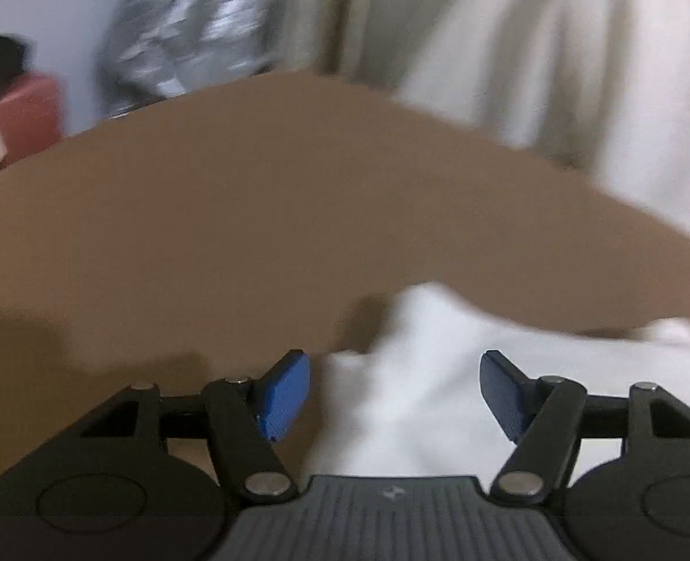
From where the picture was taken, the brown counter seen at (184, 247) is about 11.5 in away.
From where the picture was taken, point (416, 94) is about 29.4 in away.
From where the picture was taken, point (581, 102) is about 22.7 in away.
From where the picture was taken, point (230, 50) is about 33.0 in away.
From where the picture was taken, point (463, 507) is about 2.3 in away.
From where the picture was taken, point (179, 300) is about 10.1 in away.
